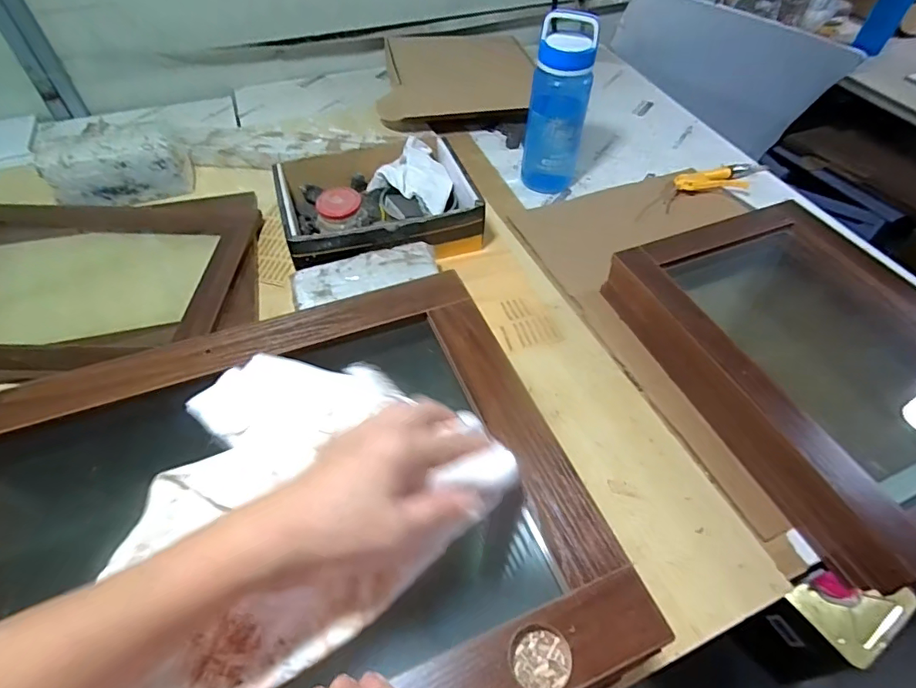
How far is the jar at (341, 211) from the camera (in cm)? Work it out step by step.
Endpoints: (315, 207), (361, 207)
Real span ≈ 6.8 cm
Span in pixels = 361 − 315 = 46 px
Focal length ≈ 500 px
Depth = focal length × real span / span in pixels = 500 × 6.8 / 46 = 73.9 cm
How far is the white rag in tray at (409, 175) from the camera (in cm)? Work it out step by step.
Endpoints: (376, 170), (449, 199)
Real span ≈ 13.5 cm
Span in pixels = √((449 − 376)² + (199 − 170)²) = 79 px
Depth = focal length × real span / span in pixels = 500 × 13.5 / 79 = 85.4 cm
